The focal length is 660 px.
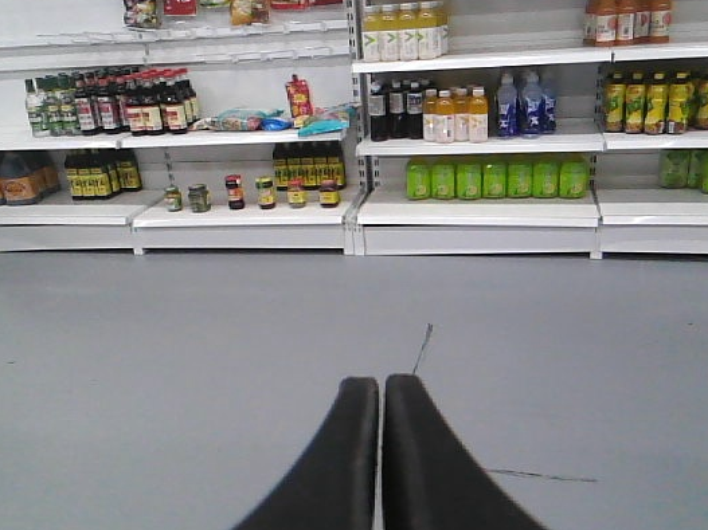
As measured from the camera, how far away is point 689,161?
245.6 centimetres

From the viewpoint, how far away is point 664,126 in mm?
2266

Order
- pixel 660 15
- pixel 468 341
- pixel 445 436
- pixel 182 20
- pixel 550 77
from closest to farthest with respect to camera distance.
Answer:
pixel 445 436, pixel 468 341, pixel 660 15, pixel 550 77, pixel 182 20

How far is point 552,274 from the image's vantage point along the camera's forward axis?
7.493 ft

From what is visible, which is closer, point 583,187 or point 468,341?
point 468,341

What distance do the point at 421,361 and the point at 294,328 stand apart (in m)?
0.45

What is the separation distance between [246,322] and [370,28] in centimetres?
111.0

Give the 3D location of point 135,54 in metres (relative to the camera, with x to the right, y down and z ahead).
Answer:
(-0.929, -0.898, 2.870)

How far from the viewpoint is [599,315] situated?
6.562ft

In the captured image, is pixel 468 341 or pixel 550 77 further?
pixel 550 77

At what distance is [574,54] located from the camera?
7.272 ft

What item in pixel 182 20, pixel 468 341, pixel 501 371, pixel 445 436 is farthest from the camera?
pixel 182 20

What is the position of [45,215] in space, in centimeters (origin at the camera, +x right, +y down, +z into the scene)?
(-130.9, -21.2, 288.6)

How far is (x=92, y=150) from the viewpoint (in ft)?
9.70

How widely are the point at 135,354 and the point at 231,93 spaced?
4.346 feet

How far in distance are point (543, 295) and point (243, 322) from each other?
97.5cm

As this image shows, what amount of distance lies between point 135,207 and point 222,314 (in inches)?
36.40

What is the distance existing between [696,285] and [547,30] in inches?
42.75

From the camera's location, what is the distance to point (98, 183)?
294.5cm

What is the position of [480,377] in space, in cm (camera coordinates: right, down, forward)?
(33.5, 30.1, 175.8)

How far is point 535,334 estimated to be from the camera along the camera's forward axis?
75.96 inches

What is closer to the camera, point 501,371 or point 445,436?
point 445,436

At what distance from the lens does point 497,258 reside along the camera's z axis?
2.45m
